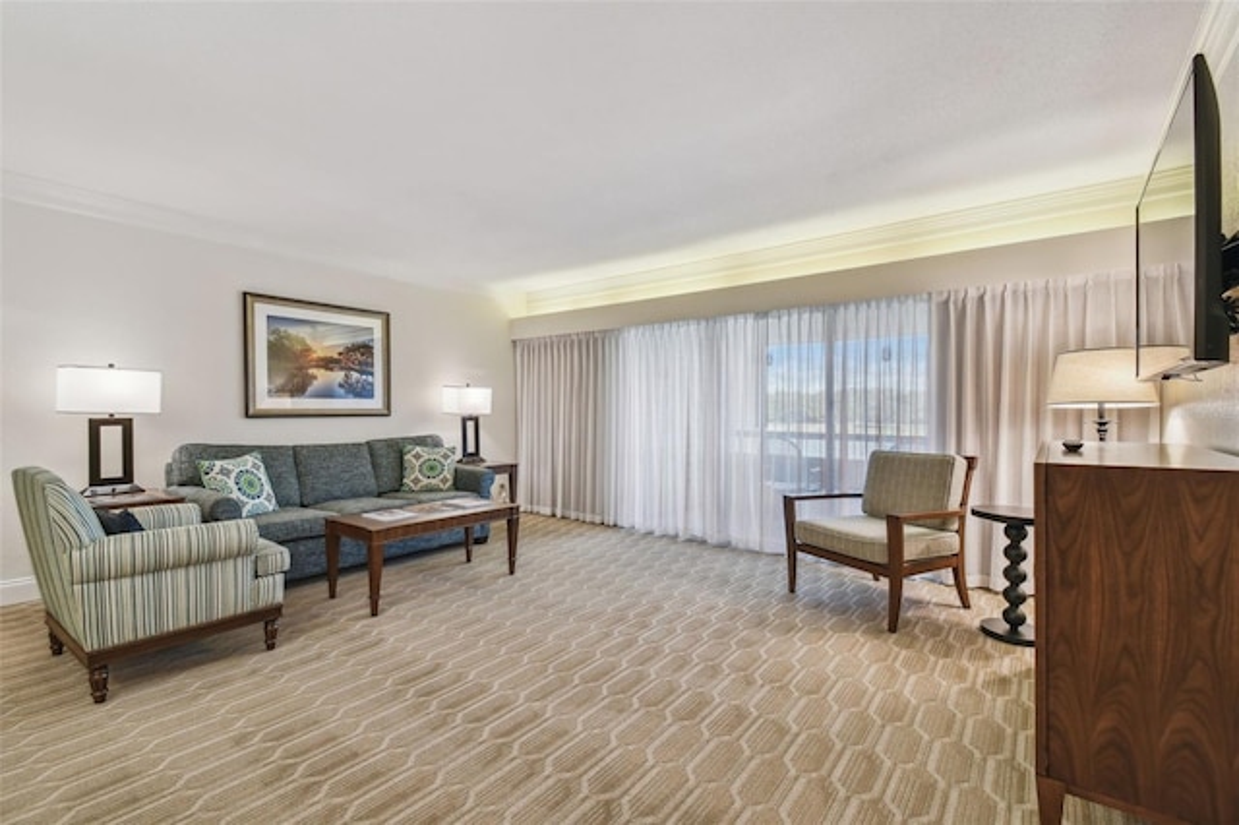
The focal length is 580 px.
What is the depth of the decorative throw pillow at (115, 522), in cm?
253.3
